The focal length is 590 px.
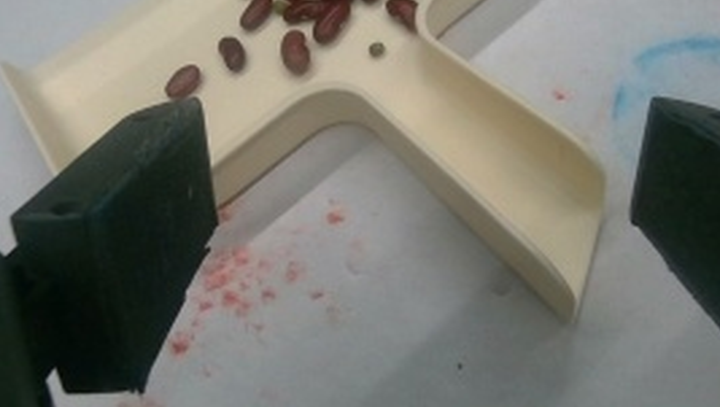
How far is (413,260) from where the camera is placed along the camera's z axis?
0.14 m

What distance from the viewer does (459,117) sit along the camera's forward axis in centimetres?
15.9

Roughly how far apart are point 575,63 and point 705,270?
8.7cm

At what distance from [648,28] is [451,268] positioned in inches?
3.48

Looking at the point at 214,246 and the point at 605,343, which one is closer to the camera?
the point at 605,343

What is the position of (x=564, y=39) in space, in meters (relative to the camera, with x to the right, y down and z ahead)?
(0.059, -0.047, 0.163)

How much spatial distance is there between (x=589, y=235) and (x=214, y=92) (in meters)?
0.12

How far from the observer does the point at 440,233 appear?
0.480 ft

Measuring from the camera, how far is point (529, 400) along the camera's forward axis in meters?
0.12

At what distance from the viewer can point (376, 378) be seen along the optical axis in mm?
135

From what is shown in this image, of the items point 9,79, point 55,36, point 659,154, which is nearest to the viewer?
point 659,154

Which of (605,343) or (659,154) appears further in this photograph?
(605,343)

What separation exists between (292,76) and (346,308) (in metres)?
0.08

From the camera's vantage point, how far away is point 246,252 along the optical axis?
0.16 metres

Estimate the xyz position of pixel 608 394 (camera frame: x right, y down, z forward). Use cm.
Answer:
(5.2, 4.0, 12.0)

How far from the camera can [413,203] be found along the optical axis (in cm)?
15.2

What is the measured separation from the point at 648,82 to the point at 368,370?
10.3 centimetres

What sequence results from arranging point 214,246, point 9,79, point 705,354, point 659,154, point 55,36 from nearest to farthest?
point 659,154 → point 705,354 → point 214,246 → point 9,79 → point 55,36

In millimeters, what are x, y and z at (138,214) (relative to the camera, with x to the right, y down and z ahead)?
(-30, 1, 81)

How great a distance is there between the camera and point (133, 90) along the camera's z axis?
0.20 m

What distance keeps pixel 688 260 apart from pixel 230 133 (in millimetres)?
130

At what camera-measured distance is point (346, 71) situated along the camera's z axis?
178 mm
